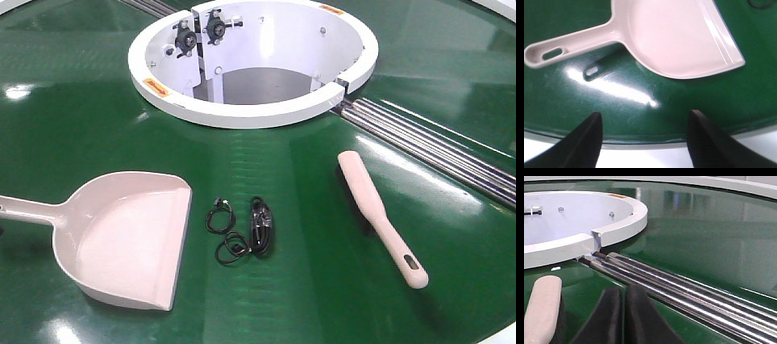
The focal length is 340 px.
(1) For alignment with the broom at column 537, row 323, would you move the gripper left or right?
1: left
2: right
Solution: 1
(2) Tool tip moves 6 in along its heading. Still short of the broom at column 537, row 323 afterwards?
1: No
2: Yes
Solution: 2
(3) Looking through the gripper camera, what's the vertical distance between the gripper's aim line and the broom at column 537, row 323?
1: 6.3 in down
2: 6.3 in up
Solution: 1
